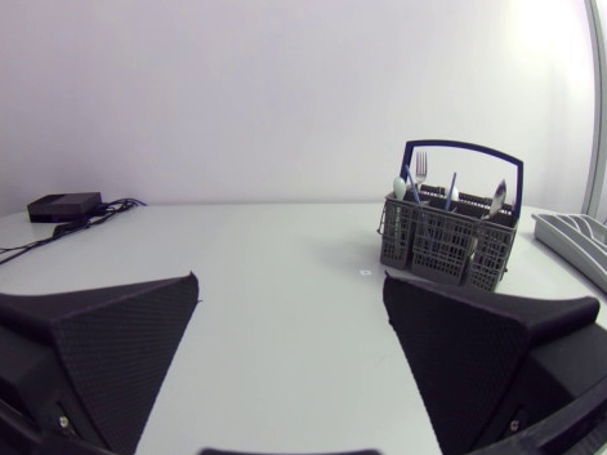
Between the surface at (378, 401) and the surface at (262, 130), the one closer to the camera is the surface at (378, 401).
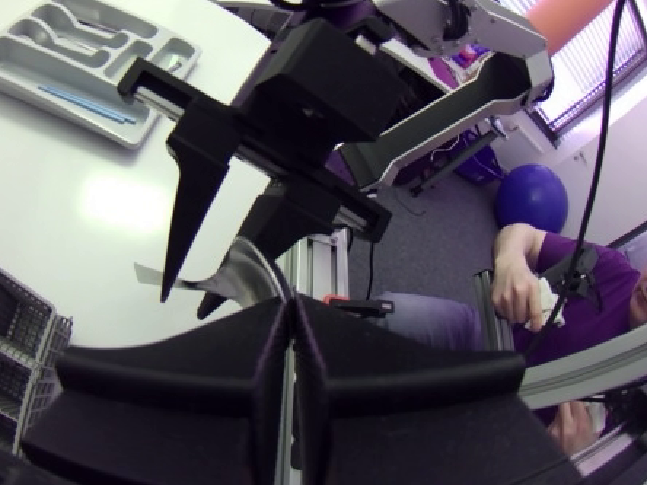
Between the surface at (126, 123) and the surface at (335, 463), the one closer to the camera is the surface at (335, 463).
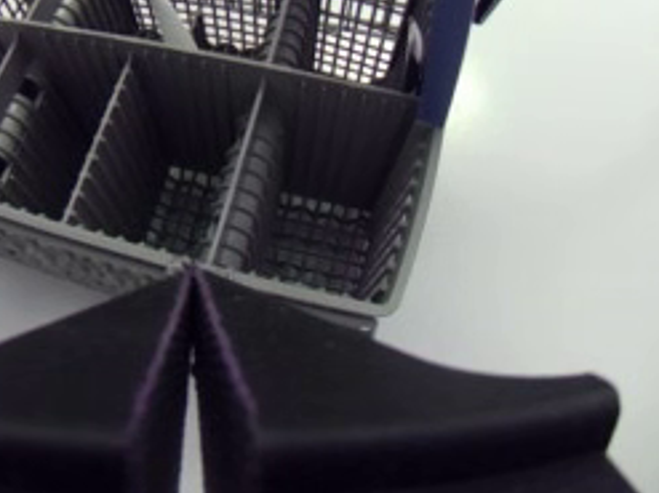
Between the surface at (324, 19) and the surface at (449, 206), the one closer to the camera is the surface at (324, 19).
